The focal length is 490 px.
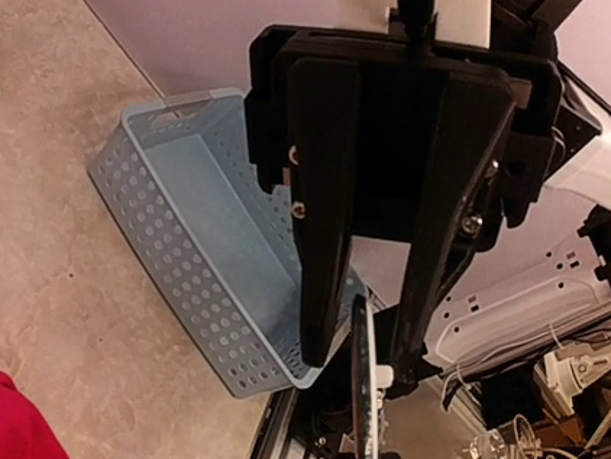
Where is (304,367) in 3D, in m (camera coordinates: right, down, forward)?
(-0.002, 0.129, 0.464)

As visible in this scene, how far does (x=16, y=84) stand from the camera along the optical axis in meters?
0.429

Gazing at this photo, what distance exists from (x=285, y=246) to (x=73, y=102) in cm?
30.1

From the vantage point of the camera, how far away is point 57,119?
1.499ft

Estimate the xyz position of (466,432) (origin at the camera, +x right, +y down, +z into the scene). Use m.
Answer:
(0.269, 0.349, 0.788)

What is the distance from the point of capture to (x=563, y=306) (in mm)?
455

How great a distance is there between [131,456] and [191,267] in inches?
6.63

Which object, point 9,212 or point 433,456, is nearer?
point 9,212

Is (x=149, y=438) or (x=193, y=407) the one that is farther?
(x=193, y=407)

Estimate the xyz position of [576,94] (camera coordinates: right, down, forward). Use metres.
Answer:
(0.159, -0.079, 0.262)

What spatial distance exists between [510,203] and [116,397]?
1.119 ft

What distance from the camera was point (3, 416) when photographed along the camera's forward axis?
239 millimetres

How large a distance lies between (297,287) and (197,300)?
0.686ft

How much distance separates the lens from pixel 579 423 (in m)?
2.944

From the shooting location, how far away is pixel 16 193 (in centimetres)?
38.8

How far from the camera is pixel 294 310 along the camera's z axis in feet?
1.992

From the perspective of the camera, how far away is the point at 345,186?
0.387 feet

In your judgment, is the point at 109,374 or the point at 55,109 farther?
the point at 55,109

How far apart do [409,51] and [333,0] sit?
1.566 feet

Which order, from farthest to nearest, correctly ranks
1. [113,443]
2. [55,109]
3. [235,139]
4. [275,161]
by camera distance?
[235,139]
[55,109]
[113,443]
[275,161]

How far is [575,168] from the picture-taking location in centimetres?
27.4

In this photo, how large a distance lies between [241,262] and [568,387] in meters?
1.102

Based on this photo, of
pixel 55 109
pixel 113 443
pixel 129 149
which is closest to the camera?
pixel 113 443
